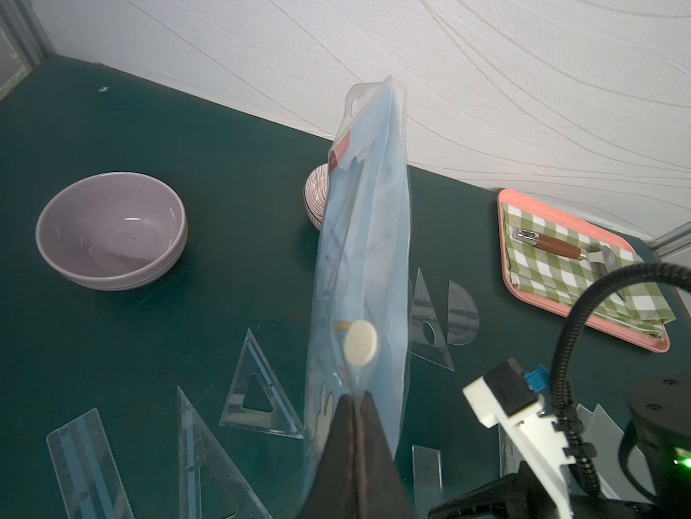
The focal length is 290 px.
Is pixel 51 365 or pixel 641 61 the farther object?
pixel 641 61

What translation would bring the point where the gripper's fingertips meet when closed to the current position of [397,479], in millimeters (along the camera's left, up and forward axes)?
(-9, 3, -32)

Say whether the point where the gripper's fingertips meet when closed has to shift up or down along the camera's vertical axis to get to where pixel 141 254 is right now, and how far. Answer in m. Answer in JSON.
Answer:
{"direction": "up", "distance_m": 0.054}

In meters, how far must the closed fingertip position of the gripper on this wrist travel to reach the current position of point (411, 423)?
0.265

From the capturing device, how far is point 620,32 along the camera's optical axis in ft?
1.129

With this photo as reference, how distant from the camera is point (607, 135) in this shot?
45.3 centimetres

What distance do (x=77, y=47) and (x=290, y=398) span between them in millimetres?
553

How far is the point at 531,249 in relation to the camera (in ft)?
1.596

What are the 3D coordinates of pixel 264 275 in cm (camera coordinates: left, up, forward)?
(9.9, -1.7, 35.8)

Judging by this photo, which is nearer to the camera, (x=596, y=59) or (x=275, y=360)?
(x=275, y=360)

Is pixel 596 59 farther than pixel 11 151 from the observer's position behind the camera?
Yes

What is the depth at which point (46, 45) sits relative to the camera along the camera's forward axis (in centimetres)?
41.8

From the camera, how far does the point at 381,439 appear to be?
0.074m

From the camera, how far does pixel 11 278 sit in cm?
29.0

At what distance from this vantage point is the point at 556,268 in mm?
483

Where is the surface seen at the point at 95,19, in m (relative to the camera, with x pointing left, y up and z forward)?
(0.340, 0.306, 0.392)

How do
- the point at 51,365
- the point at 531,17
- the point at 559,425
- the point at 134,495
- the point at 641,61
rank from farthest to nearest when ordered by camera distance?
1. the point at 641,61
2. the point at 531,17
3. the point at 51,365
4. the point at 134,495
5. the point at 559,425

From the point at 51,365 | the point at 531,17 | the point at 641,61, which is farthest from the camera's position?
the point at 641,61

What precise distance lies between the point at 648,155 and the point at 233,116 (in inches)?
27.37

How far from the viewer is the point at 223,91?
1.482 feet

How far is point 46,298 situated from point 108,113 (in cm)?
25.8

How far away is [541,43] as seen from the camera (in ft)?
1.190

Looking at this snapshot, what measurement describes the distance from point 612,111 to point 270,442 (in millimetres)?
619

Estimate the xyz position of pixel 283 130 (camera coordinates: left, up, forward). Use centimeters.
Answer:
(10.2, 20.0, 47.8)

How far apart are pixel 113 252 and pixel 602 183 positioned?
2.520 feet

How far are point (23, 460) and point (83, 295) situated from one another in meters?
0.130

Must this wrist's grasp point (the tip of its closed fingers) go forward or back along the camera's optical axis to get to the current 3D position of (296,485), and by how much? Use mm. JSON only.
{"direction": "forward", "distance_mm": 176}
